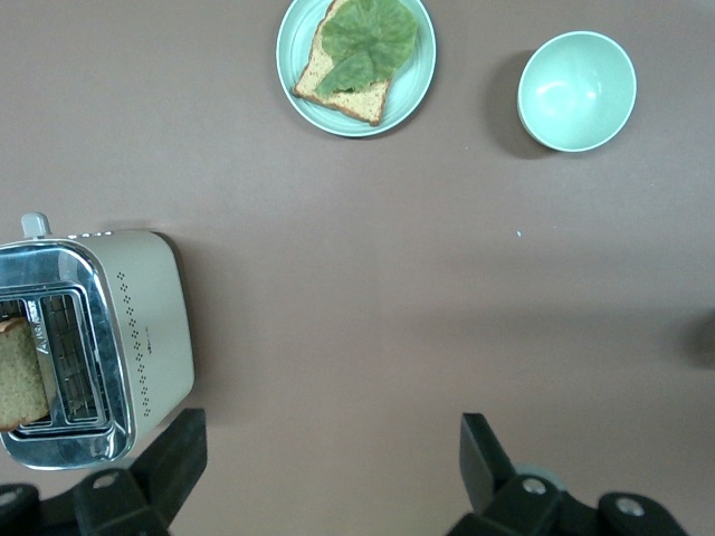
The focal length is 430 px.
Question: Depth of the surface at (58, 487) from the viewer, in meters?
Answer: I'd say 0.672 m.

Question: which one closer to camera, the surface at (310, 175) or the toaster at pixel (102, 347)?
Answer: Pretty sure it's the toaster at pixel (102, 347).

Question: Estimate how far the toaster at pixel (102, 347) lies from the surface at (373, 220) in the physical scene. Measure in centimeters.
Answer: Straight line: 35.4 cm.

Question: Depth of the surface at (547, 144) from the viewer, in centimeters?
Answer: Roughly 52.3 cm.

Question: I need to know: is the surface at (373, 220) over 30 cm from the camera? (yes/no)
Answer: Yes.

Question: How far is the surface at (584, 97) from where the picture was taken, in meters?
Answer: It's about 0.545 m away.

